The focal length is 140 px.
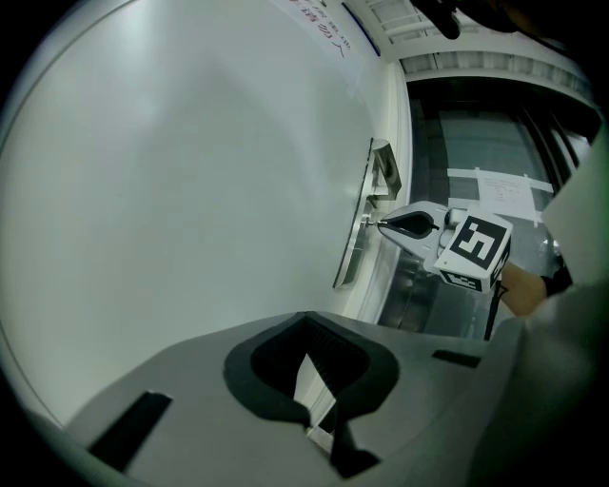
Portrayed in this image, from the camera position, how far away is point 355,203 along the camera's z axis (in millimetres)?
252

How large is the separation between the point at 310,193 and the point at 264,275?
110mm

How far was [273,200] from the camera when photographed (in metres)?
0.137

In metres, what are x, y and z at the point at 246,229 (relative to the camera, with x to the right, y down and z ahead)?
(-0.051, -0.011, 0.123)

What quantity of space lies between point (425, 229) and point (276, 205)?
0.760 feet

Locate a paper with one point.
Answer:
[501, 193]

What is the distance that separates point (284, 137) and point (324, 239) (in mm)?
139

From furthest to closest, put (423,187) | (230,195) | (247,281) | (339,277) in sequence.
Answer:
(423,187), (339,277), (247,281), (230,195)

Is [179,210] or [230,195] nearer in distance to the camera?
[179,210]

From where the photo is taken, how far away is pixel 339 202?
8.51 inches

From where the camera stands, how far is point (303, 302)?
195 mm

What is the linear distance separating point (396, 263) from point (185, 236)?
0.431 metres

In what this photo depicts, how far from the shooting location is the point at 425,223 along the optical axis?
0.628 ft

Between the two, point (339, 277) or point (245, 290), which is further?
point (339, 277)

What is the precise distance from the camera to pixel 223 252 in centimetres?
11.1

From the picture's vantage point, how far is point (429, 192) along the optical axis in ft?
1.737

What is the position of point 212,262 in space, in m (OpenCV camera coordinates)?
(-0.076, 0.017, 0.106)

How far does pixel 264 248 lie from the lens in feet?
0.456
